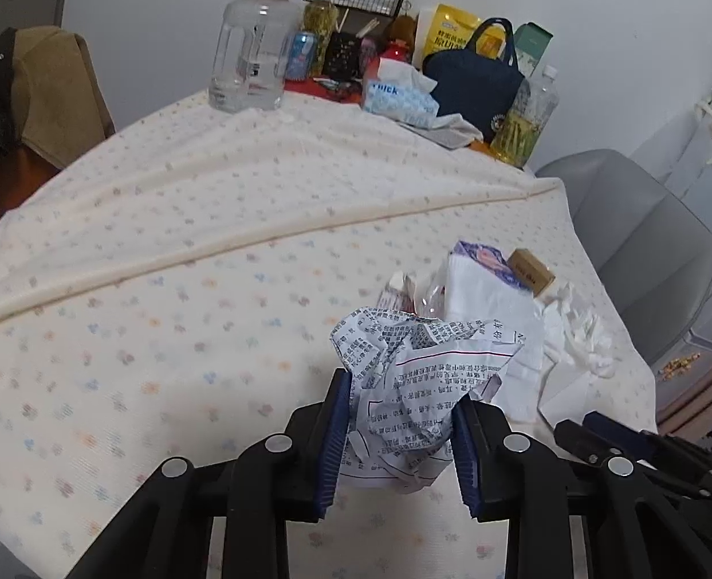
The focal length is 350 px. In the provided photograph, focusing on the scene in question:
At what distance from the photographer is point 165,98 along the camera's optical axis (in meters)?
1.023

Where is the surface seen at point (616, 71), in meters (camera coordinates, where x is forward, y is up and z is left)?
(0.744, 0.725, -0.822)

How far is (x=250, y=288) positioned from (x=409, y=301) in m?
0.111

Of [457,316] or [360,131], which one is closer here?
[457,316]

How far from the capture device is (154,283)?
216 mm

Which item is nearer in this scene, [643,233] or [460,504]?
[460,504]

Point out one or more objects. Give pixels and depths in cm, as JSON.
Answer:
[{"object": "crumpled printed paper", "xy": [424, 380], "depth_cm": 10.3}]

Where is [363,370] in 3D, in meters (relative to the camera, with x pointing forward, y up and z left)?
(0.115, -0.027, -0.002)

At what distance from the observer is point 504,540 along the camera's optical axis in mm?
149

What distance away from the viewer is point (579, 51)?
745mm

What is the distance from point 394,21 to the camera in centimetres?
76.5

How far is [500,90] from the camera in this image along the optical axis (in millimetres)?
616

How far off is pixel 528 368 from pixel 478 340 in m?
0.147

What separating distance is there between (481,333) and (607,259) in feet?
2.321

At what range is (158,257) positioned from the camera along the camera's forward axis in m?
0.222

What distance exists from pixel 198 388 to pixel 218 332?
4.0 cm

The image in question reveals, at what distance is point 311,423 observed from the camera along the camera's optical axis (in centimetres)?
8.9

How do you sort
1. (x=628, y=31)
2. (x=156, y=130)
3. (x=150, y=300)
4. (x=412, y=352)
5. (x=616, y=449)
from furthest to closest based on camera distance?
(x=628, y=31) > (x=156, y=130) > (x=150, y=300) > (x=616, y=449) > (x=412, y=352)
